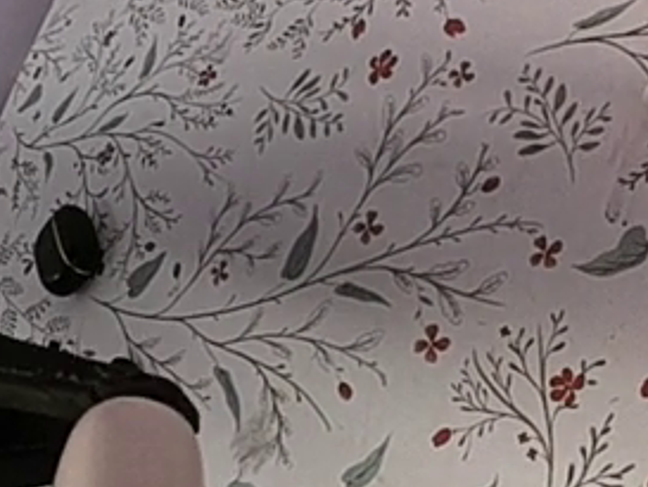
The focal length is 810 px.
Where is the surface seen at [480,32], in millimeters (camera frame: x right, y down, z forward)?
(67, -90, 336)

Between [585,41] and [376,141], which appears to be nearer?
[585,41]

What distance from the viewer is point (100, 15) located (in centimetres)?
57.1

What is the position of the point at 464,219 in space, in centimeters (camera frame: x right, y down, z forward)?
(5.4, -0.9, 31.0)

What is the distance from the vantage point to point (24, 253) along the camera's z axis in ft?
1.71

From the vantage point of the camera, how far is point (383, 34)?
1.223ft

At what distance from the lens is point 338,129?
0.37 meters

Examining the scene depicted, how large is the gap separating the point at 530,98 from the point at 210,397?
19.2 cm

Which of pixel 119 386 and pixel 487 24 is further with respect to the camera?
pixel 487 24

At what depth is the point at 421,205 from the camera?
326 millimetres

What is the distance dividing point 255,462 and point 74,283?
18.1cm

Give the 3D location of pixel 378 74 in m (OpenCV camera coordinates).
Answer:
(0.025, -0.077, 0.366)

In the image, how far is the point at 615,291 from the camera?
0.856 ft

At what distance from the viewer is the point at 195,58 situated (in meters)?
0.47

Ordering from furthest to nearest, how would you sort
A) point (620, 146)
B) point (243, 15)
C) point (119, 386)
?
point (243, 15), point (620, 146), point (119, 386)

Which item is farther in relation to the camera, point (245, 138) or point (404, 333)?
point (245, 138)

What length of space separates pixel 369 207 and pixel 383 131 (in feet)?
0.12

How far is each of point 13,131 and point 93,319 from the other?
0.779ft

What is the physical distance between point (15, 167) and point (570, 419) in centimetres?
46.4

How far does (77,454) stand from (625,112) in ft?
0.78

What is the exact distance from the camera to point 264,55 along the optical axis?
0.42 metres

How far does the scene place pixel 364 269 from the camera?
332 millimetres

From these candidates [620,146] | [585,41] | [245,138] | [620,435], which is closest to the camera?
[620,435]
